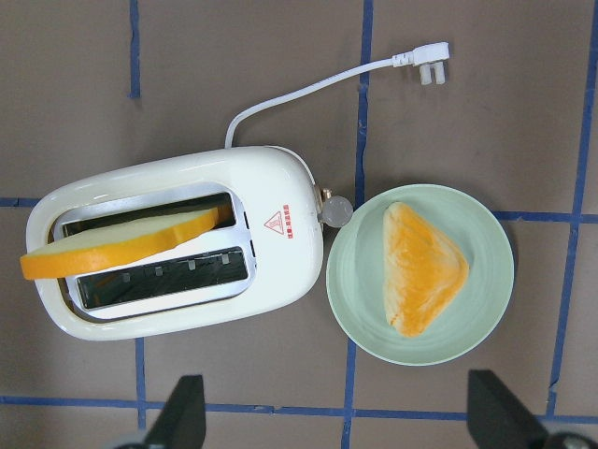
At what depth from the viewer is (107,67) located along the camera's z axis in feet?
1.484

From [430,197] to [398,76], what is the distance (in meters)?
0.131

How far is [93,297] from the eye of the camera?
0.335 meters

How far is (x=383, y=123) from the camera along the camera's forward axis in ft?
1.501

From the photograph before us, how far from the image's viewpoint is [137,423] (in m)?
0.511

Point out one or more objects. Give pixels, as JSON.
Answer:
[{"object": "toaster", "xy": [187, 243]}]

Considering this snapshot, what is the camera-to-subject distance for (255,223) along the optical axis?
31.6 centimetres

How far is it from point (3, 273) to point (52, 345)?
0.099 meters

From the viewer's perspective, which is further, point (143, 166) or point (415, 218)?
point (415, 218)

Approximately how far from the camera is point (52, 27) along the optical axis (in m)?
0.448

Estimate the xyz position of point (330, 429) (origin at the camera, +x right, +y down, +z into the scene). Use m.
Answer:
(0.031, 0.245, 0.509)

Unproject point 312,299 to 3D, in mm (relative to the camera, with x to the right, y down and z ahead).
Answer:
(9, 88, 486)

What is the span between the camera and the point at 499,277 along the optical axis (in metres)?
0.466

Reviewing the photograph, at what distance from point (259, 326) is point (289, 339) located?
3.7cm

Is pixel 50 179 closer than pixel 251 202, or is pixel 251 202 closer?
pixel 251 202

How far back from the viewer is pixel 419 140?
1.508 feet

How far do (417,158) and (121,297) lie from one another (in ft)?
1.046

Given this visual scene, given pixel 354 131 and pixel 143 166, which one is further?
pixel 354 131
